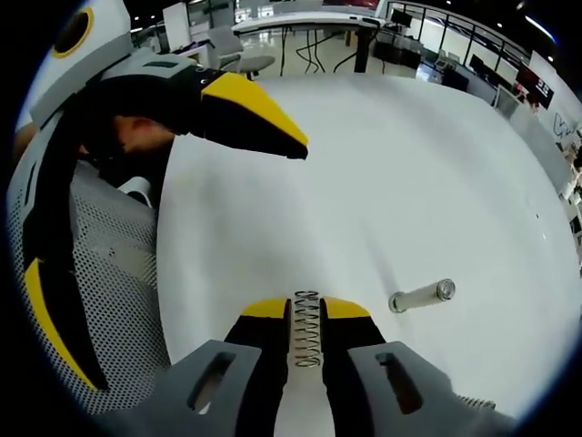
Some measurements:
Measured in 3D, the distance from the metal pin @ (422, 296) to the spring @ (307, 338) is 3.1 inches.
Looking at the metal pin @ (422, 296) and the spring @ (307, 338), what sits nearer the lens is the metal pin.
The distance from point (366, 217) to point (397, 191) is 1.9 inches.
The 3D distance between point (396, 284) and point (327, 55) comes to 139.1 inches.
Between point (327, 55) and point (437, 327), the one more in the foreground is point (437, 327).
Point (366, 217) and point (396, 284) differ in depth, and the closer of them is point (396, 284).
